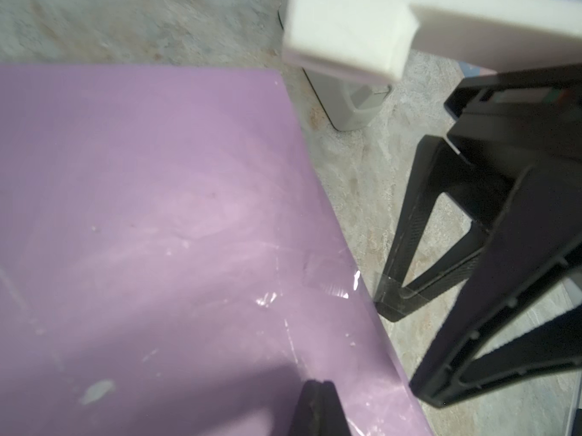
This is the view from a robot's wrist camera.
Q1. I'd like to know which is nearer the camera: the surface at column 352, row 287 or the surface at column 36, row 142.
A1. surface at column 36, row 142

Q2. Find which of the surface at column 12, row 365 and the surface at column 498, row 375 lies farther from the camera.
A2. surface at column 498, row 375

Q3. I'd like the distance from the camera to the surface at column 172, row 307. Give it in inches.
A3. 3.3

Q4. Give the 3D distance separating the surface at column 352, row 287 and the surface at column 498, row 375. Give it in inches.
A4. 2.2

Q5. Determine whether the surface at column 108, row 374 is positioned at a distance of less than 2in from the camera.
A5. No.

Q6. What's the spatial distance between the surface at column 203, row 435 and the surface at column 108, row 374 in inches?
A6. 1.1

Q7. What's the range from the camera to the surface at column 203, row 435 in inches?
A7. 3.0

